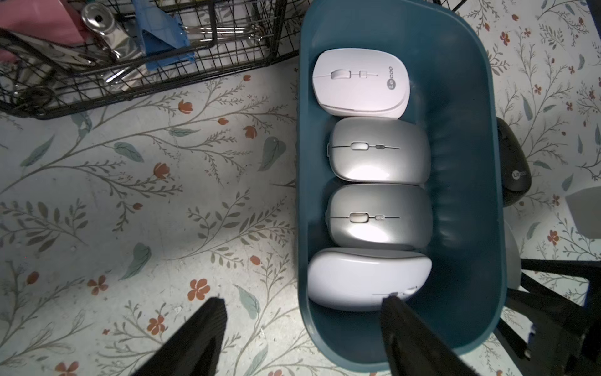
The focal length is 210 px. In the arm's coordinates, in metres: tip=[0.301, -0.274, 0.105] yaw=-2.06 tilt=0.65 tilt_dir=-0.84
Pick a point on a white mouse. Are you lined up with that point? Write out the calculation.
White mouse: at (353, 277)
Where the gripper would land if lowered straight down: (273, 264)
Offset right in the image ≈ 0.059 m
Offset up in the image ≈ -0.006 m
Image right, in the arm's axes = (cos(yaw), sin(yaw)) = (cos(-2.06), sin(-2.06)) = (-0.470, -0.883)
Image up, in the arm's axes = (-sin(yaw), cos(yaw)) = (0.883, -0.470)
Move = offset right * image right + offset up * image up = 0.059 * (-0.470, -0.883) + (-0.006) * (0.883, -0.470) = (-0.033, -0.049) m
New position = tip + move = (0.301, -0.274) + (-0.033, -0.049) = (0.268, -0.323) m
Distance to move = sqrt((-0.033)^2 + (-0.049)^2) = 0.059 m
Lined up (within 0.02 m)? 0.059 >= 0.02, so no
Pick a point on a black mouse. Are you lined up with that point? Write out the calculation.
Black mouse: at (516, 178)
Where the gripper would land if lowered straight down: (273, 264)
Offset right in the image ≈ 0.251 m
Offset up in the image ≈ 0.075 m
Image right, in the arm's axes = (cos(yaw), sin(yaw)) = (cos(-2.06), sin(-2.06)) = (-0.470, -0.883)
Image up, in the arm's axes = (-sin(yaw), cos(yaw)) = (0.883, -0.470)
Move = offset right * image right + offset up * image up = 0.251 * (-0.470, -0.883) + 0.075 * (0.883, -0.470) = (-0.052, -0.257) m
New position = tip + move = (0.301, -0.274) + (-0.052, -0.257) = (0.249, -0.531) m
Distance to move = sqrt((-0.052)^2 + (-0.257)^2) = 0.262 m
Lined up (within 0.02 m)? 0.262 >= 0.02, so no
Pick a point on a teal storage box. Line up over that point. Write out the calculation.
Teal storage box: at (412, 29)
Where the gripper would land if lowered straight down: (273, 264)
Offset right in the image ≈ 0.112 m
Offset up in the image ≈ 0.190 m
Image right, in the arm's axes = (cos(yaw), sin(yaw)) = (cos(-2.06), sin(-2.06)) = (-0.470, -0.883)
Image up, in the arm's axes = (-sin(yaw), cos(yaw)) = (0.883, -0.470)
Move = offset right * image right + offset up * image up = 0.112 * (-0.470, -0.883) + 0.190 * (0.883, -0.470) = (0.115, -0.188) m
New position = tip + move = (0.301, -0.274) + (0.115, -0.188) = (0.416, -0.462) m
Distance to move = sqrt(0.115^2 + (-0.188)^2) = 0.220 m
Lined up before the move (within 0.02 m)? 0.220 >= 0.02, so no
